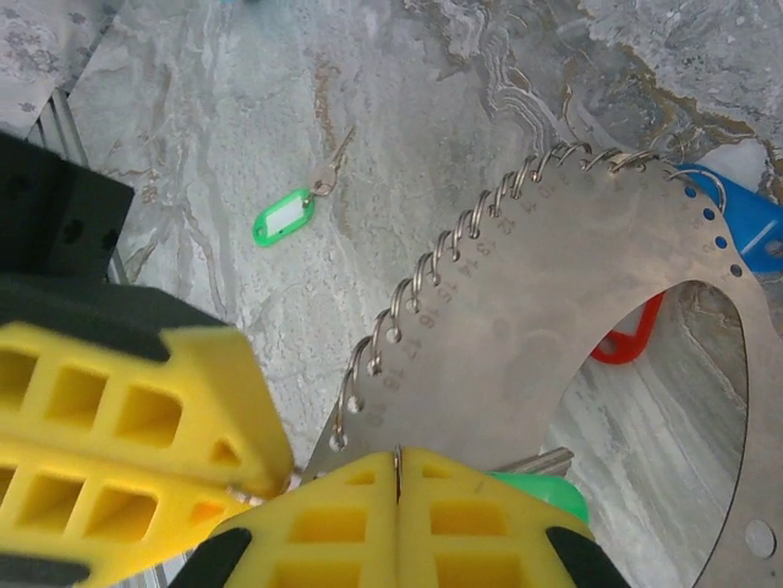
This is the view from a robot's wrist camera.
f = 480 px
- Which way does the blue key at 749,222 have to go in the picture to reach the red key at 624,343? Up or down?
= down
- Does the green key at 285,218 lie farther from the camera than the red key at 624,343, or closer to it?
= farther
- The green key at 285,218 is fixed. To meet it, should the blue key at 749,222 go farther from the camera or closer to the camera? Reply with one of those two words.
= farther
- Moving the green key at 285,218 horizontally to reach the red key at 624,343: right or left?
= right
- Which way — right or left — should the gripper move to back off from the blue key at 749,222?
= left
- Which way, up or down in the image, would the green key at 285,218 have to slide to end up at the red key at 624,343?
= down
